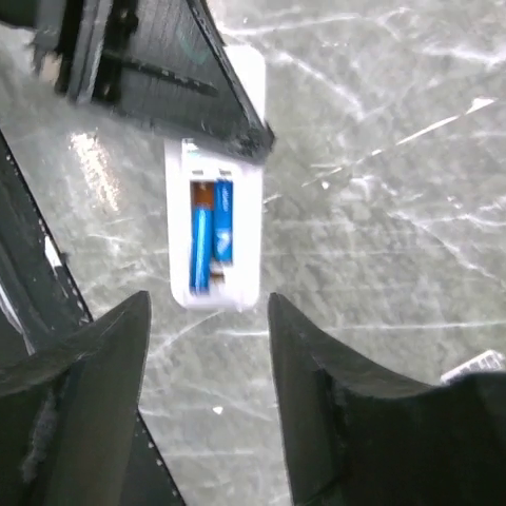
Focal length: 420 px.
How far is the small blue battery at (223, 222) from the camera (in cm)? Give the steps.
True size ≈ 4.1 cm
Endpoints: (223, 181), (223, 261)
Size in the image = 261 − 181 = 80 px
Depth = focal length × true size / size in the image = 420 × 4.1 / 80 = 21.5 cm
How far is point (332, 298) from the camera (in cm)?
40.4
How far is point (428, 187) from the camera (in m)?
0.39
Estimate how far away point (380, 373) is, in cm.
7.9
